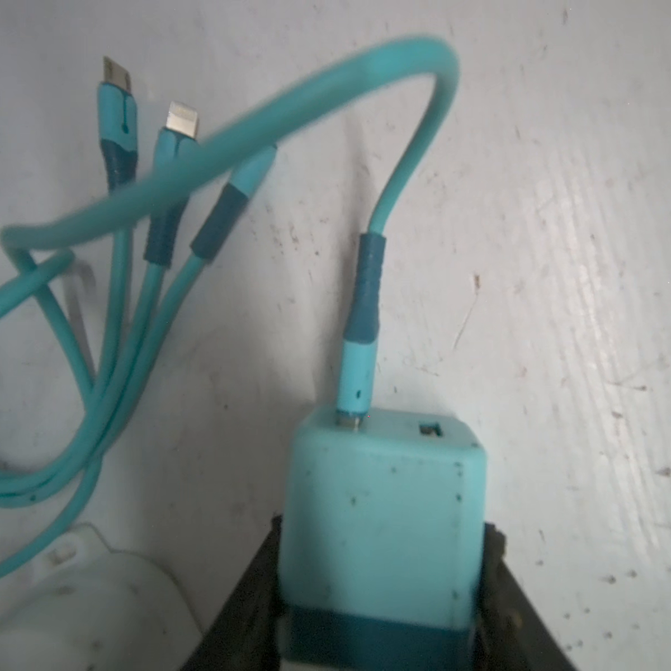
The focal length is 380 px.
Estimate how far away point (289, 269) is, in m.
0.10
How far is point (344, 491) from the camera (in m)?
0.07
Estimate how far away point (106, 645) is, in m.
0.09
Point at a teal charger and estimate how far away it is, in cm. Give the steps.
Location: (380, 560)
Edge pixels: (281, 533), (482, 548)
Apparent span = sqrt((482 - 281)**2 + (548 - 533)**2) = 202 px
Actual span ~ 3.9 cm
Depth = focal length * actual span / apparent span = 380 * 3.9 / 202 = 7.3 cm
